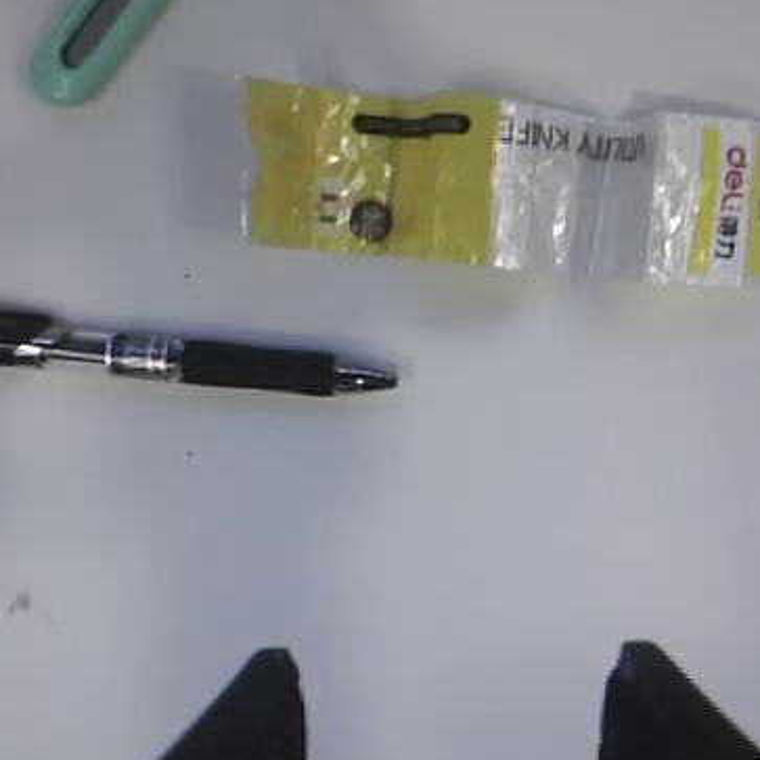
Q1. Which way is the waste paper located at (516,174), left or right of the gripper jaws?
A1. I'd say right.

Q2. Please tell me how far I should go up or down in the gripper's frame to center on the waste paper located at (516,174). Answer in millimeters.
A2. Go 34 mm up.

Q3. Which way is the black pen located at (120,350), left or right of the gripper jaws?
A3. I'd say left.

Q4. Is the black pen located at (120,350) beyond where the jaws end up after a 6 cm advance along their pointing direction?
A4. yes

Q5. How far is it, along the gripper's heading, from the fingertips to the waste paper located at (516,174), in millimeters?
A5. The waste paper located at (516,174): 148 mm.

